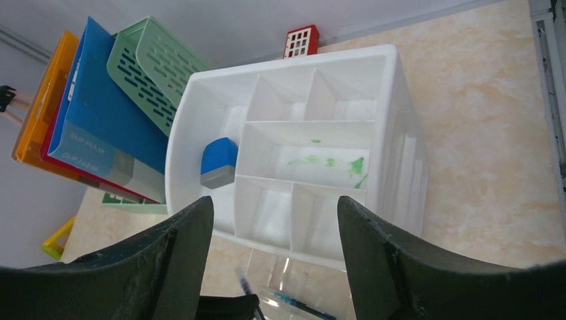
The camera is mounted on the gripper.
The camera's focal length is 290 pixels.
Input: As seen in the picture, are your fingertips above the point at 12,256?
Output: yes
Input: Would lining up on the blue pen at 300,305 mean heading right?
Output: yes
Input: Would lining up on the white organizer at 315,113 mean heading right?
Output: yes
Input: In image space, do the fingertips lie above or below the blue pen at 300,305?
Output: above
